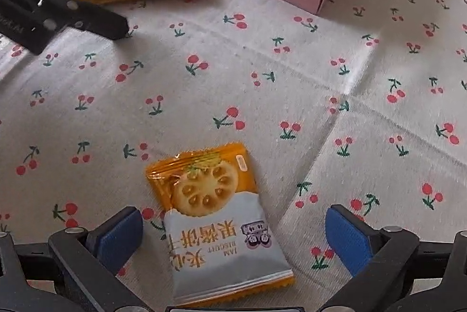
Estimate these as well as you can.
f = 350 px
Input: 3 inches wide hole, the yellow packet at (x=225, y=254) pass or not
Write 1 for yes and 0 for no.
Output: 1
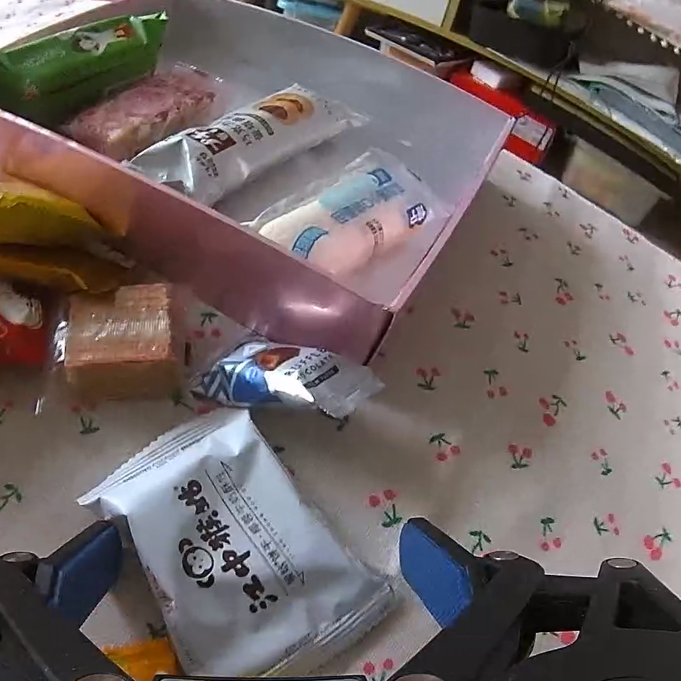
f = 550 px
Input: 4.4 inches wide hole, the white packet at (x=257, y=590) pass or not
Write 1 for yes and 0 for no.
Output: 1
